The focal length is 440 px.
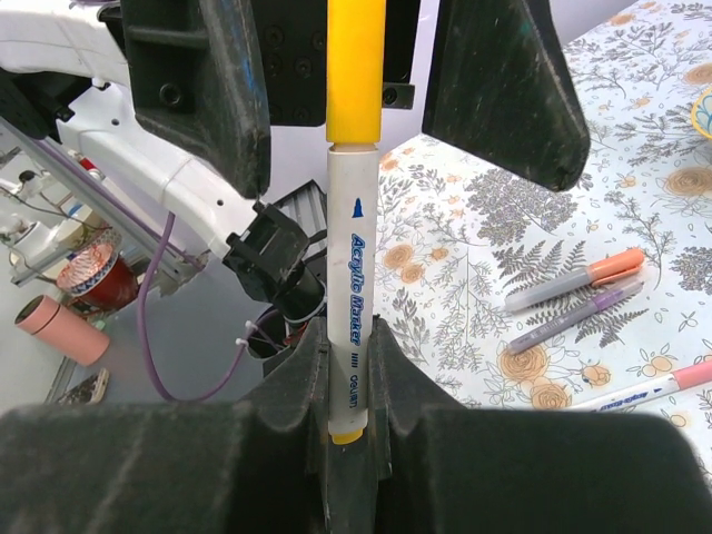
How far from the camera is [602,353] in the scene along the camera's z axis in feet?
1.119

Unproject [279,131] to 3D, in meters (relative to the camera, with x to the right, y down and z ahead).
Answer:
(-0.127, -0.232, 0.723)

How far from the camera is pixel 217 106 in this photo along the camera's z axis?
85mm

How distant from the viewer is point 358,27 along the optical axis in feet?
0.293

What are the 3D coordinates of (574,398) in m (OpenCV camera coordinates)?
(0.165, 0.096, 0.329)

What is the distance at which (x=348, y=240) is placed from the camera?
0.107 meters

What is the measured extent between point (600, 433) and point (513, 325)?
38.6 cm

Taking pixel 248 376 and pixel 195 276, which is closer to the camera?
pixel 248 376

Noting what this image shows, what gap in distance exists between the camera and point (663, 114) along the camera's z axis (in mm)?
479

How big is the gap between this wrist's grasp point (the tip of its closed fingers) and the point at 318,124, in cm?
7.1

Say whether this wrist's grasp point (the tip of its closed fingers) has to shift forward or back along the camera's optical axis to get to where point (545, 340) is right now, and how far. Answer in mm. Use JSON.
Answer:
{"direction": "forward", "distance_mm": 222}

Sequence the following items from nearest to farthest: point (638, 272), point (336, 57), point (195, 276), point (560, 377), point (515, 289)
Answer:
point (336, 57) → point (560, 377) → point (638, 272) → point (515, 289) → point (195, 276)

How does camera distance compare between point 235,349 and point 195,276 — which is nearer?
point 235,349

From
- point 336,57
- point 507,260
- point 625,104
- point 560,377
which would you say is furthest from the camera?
point 625,104

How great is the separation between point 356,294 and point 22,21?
1.146 ft

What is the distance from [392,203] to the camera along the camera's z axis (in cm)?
62.6

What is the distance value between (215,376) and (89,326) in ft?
1.151

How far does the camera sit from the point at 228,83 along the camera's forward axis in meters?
0.073

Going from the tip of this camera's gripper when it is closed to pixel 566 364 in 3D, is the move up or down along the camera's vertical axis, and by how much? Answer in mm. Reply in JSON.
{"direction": "down", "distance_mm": 55}

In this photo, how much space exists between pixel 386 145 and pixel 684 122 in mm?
422

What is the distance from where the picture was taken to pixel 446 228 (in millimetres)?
530

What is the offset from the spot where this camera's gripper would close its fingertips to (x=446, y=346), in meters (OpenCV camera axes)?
(0.088, 0.052, 0.268)

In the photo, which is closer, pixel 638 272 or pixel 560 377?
pixel 560 377

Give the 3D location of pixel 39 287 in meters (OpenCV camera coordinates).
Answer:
(-1.009, 0.050, 1.376)

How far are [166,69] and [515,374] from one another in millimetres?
338

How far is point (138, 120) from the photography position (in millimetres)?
124

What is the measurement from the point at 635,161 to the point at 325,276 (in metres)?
0.378
